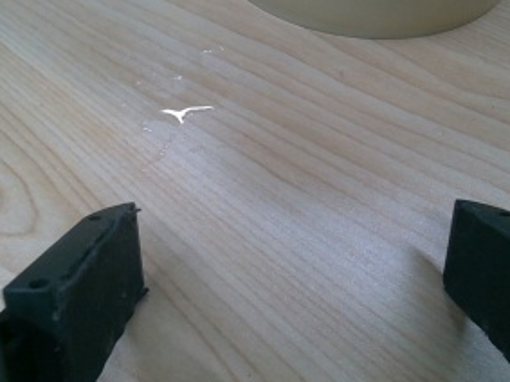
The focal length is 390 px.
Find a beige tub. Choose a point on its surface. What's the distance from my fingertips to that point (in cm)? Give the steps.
Where the fingertips would meet: at (291, 217), depth: about 11.2 cm
Beige tub: at (366, 0), depth: about 13.5 cm
Forward = object depth - fingertip depth = 13.5 - 11.2 = 2.3 cm
Right of the fingertips: about 2.8 cm
Down from the fingertips: about -7.4 cm
Distance = sqrt(forward^2 + right^2 + down^2) = sqrt(2.3^2 + 2.8^2 + (-7.4)^2) = 8.2 cm
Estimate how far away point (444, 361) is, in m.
0.093
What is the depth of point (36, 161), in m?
0.120
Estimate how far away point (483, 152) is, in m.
0.122
